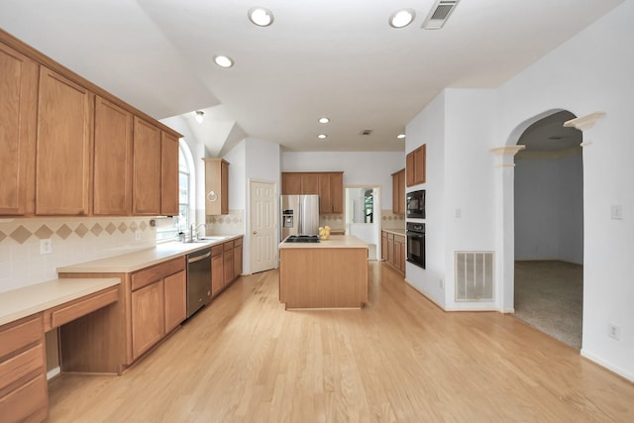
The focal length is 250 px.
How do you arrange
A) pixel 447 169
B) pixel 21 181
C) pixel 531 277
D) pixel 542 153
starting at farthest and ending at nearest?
pixel 542 153, pixel 531 277, pixel 447 169, pixel 21 181

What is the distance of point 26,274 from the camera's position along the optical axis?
5.92 ft

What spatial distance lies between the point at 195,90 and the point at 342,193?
391 centimetres

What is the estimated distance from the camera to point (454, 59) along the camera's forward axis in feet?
8.60

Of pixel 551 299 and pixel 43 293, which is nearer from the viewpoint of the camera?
pixel 43 293

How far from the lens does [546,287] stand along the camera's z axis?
165 inches

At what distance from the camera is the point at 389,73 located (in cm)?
287

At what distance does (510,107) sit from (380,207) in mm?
3756

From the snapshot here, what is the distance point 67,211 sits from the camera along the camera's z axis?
1787mm

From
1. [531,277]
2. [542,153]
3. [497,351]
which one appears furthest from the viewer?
[542,153]

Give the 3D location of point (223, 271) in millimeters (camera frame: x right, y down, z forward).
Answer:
(-1518, 980, 4125)

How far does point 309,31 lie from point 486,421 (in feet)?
10.2

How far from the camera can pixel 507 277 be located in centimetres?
321

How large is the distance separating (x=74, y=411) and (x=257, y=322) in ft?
5.22

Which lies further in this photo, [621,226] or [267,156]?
[267,156]

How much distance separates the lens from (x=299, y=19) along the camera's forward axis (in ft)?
6.70

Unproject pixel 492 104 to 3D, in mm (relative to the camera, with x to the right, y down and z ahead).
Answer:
(2274, -1384, 3289)

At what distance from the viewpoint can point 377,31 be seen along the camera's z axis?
7.13 feet

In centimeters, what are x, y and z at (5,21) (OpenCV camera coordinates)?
(-204, -125, 167)

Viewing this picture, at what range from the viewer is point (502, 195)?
3.20 metres

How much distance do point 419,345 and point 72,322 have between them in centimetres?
302

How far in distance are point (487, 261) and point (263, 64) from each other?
3.59 metres

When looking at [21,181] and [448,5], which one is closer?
[21,181]
